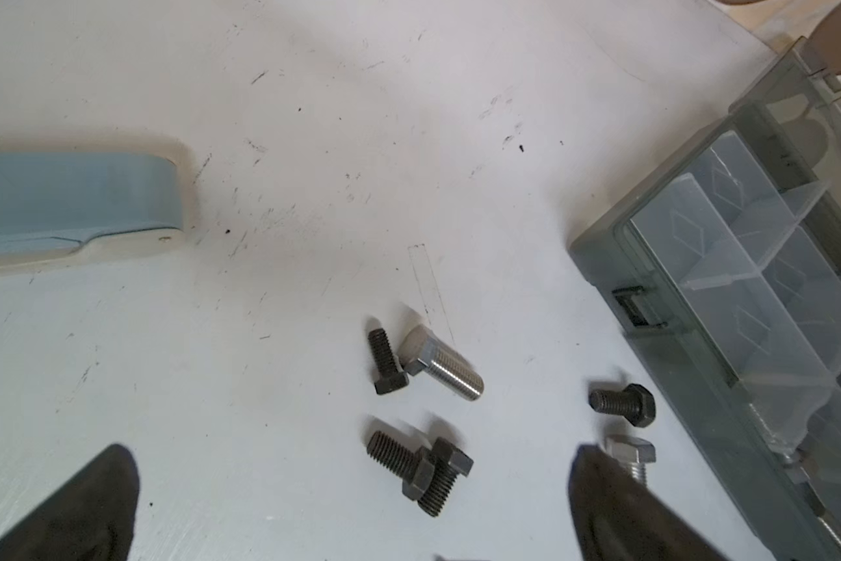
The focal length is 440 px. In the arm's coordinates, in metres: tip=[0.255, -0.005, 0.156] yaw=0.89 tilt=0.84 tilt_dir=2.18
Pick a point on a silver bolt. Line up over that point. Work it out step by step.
Silver bolt: at (428, 355)
Spot straight below the gripper: (266, 421)
Error right in the image ≈ 0.084 m
Error up in the image ≈ 0.031 m
Image right, in the arm's axes = (cos(yaw), sin(yaw)) = (cos(0.89), sin(0.89)) = (0.629, 0.777)
Image up, in the arm's axes = (-sin(yaw), cos(yaw)) = (-0.777, 0.629)
Move = error right * image right + error up * image up = 0.084 * (0.629, 0.777) + 0.031 * (-0.777, 0.629) = (0.029, 0.085) m
Goal = tip + move = (0.255, -0.005) + (0.029, 0.085) = (0.284, 0.080) m
Distance to move = sqrt(0.029^2 + 0.085^2) = 0.090 m
Lined up before moving (within 0.02 m)? 0.090 >= 0.02, so no
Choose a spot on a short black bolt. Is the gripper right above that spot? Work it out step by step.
Short black bolt: at (632, 404)
Spot straight below the gripper: (266, 421)
Error right in the image ≈ 0.223 m
Error up in the image ≈ 0.004 m
Image right, in the arm's axes = (cos(yaw), sin(yaw)) = (cos(0.89), sin(0.89)) = (0.629, 0.777)
Image up, in the arm's axes = (-sin(yaw), cos(yaw)) = (-0.777, 0.629)
Move = error right * image right + error up * image up = 0.223 * (0.629, 0.777) + 0.004 * (-0.777, 0.629) = (0.137, 0.176) m
Goal = tip + move = (0.255, -0.005) + (0.137, 0.176) = (0.392, 0.171) m
Distance to move = sqrt(0.137^2 + 0.176^2) = 0.223 m
Lined up (within 0.02 m)? 0.223 >= 0.02, so no
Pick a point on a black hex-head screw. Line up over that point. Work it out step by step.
Black hex-head screw: at (454, 463)
Spot straight below the gripper: (266, 421)
Error right in the image ≈ 0.097 m
Error up in the image ≈ -0.021 m
Image right, in the arm's axes = (cos(yaw), sin(yaw)) = (cos(0.89), sin(0.89)) = (0.629, 0.777)
Image up, in the arm's axes = (-sin(yaw), cos(yaw)) = (-0.777, 0.629)
Move = error right * image right + error up * image up = 0.097 * (0.629, 0.777) + (-0.021) * (-0.777, 0.629) = (0.077, 0.062) m
Goal = tip + move = (0.255, -0.005) + (0.077, 0.062) = (0.332, 0.057) m
Distance to move = sqrt(0.077^2 + 0.062^2) = 0.099 m
Lined up before moving (within 0.02 m)? 0.099 >= 0.02, so no
